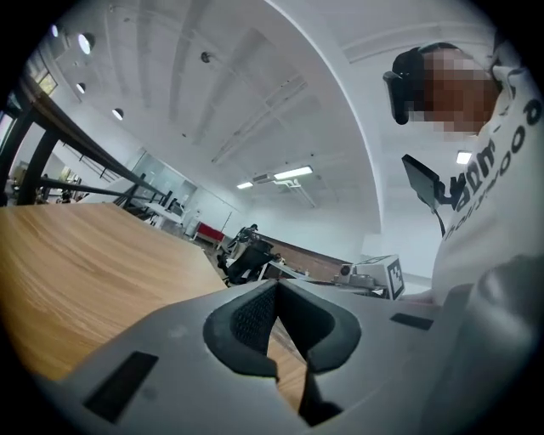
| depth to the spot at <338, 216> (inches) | 126.3 |
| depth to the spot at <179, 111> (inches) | 110.1 |
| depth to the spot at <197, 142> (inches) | 161.4 |
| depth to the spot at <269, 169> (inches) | 160.7 |
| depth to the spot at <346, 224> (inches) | 116.5 |
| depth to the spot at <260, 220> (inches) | 214.9 |
